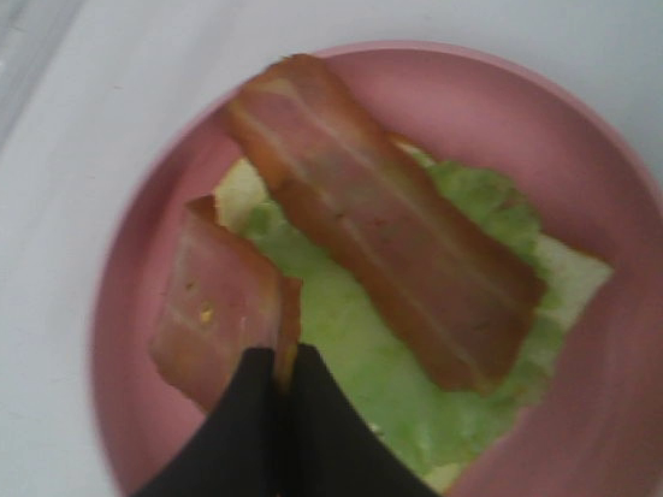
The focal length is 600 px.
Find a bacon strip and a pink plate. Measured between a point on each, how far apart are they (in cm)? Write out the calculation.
Bacon strip: at (453, 293), depth ≈ 20.1 cm
Pink plate: at (573, 477), depth ≈ 21.4 cm
Offset in the image plane ≈ 8.0 cm
Depth offset = 21.4 - 20.1 = 1.3 cm
Straight-line distance = √(offset in the image plane² + depth offset²) = √(8.0² + 1.3²) = 8.1 cm
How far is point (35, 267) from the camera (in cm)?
25.0
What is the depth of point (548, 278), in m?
0.203
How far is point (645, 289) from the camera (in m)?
0.208
